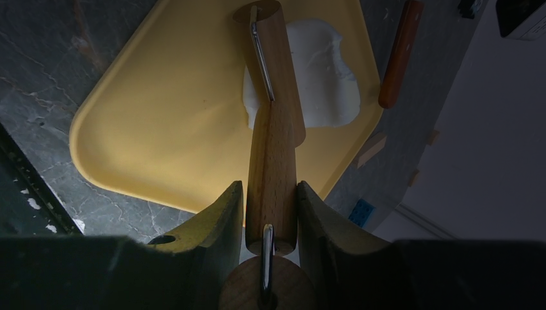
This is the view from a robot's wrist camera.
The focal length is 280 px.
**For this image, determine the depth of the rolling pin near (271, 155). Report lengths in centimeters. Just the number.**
14.2

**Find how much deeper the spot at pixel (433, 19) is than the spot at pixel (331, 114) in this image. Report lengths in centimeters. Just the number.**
16.0

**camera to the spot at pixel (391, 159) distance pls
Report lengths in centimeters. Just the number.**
56.0

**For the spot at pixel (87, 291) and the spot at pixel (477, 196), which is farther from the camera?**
spot at pixel (477, 196)

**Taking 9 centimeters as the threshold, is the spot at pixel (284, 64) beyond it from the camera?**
Yes

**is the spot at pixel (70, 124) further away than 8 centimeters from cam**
Yes

